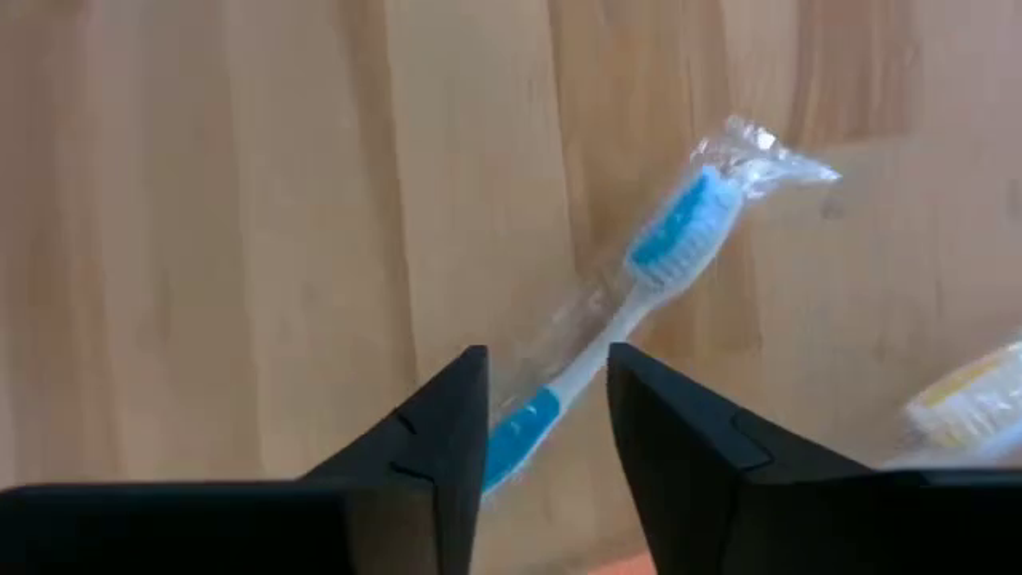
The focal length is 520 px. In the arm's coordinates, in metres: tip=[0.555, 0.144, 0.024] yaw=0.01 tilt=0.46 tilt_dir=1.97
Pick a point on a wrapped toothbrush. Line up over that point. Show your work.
Wrapped toothbrush: at (641, 312)
Going straight down, the gripper lands at: (565, 362)
Error right in the image ≈ 0.018 m
Error up in the image ≈ 0.013 m
Image right, in the arm's axes = (cos(yaw), sin(yaw)) = (cos(0.01), sin(0.01)) = (1.000, 0.010)
Image up, in the arm's axes = (-sin(yaw), cos(yaw)) = (-0.010, 1.000)
Move = error right × image right + error up × image up = 0.018 × (1.000, 0.010) + 0.013 × (-0.010, 1.000) = (0.018, 0.013) m
New position = tip + move = (0.555, 0.144) + (0.018, 0.013) = (0.573, 0.157) m
Distance to move = √(0.018² + 0.013²) = 0.022 m
Already lined up (within 0.02 m)? 0.022 ≥ 0.02, so no
